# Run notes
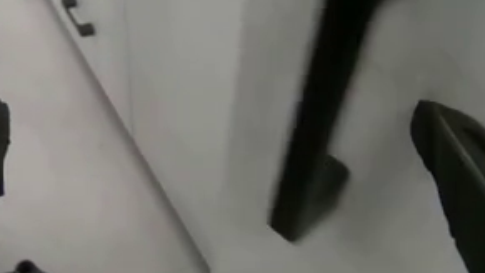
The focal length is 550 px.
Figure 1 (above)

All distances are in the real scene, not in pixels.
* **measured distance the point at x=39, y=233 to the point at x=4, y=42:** 50.9 centimetres
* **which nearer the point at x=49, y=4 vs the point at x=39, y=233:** the point at x=39, y=233
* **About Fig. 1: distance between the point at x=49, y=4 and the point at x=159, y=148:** 69.8 centimetres
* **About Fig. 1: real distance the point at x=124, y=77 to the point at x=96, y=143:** 23.8 centimetres
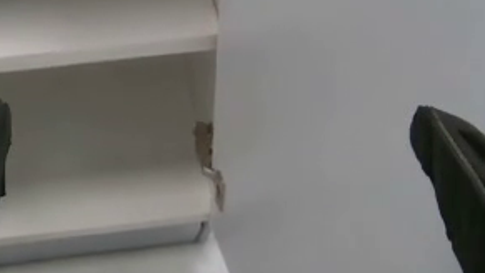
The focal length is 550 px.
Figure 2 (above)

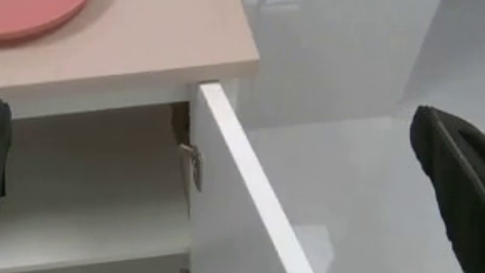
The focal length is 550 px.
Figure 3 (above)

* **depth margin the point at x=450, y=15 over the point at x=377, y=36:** 49.3 centimetres
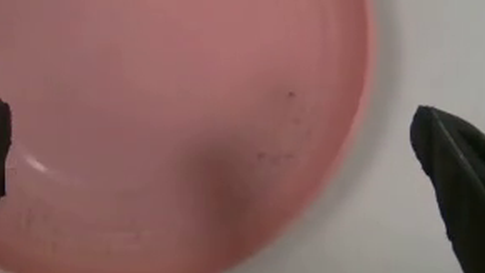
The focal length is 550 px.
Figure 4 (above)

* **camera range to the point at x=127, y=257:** 20.8 centimetres
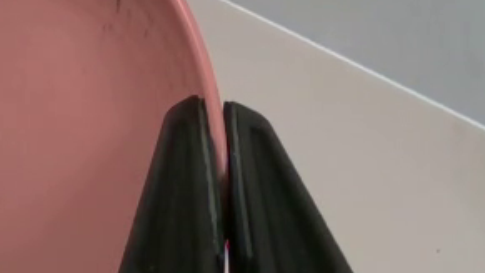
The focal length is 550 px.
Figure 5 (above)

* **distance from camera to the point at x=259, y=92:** 68.3 centimetres
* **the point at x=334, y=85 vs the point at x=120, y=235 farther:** the point at x=334, y=85
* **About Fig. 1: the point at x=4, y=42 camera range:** 112.3 centimetres
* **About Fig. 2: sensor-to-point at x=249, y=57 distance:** 43.9 centimetres
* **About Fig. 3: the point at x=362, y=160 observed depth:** 143.1 centimetres
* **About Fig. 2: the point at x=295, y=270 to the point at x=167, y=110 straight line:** 38.4 centimetres
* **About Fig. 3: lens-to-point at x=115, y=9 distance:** 50.5 centimetres
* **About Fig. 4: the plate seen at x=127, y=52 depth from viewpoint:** 23.1 centimetres
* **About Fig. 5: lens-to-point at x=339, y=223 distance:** 56.4 centimetres
